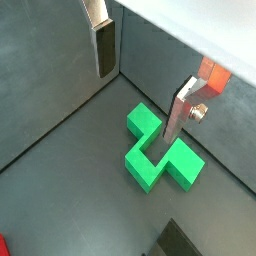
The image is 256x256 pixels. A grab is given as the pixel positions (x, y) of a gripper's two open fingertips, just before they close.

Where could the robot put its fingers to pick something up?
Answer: [[127, 189], [153, 156]]

